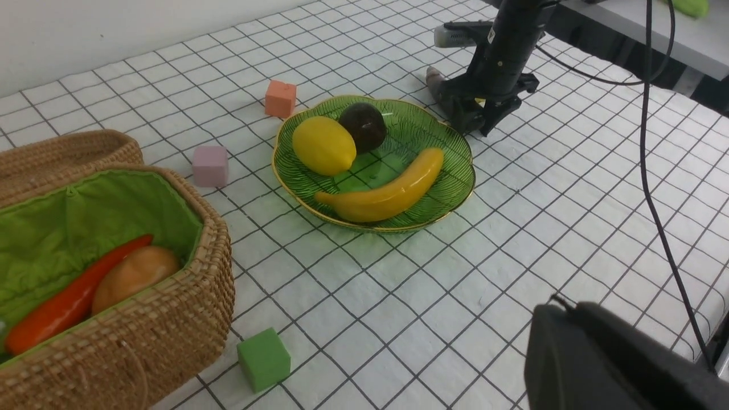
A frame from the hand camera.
Hit the pink cube at (208, 155) from its right side, as seen in the image: would it move toward the picture's middle?
no
Suppose the camera were aimed squarely at the pink cube at (208, 155). Which way, right or left, should it pan to center the banana at (373, 205)?
right
To stretch a string straight from the camera to one object, which needs the longer string, the orange cube at (282, 91) or the carrot at (61, 312)?
the orange cube
If a cloth were dragged sideways across the view toward the left, which would be the final one it met, the lemon at (325, 150) or the carrot at (61, 312)?
the carrot
To bring the camera into contact with one of the carrot at (61, 312) or the pink cube at (208, 155), which needs more travel?
the pink cube
If a hook dragged the carrot at (61, 312) horizontally until it lined up with the picture's centre, would it move left or right?
right
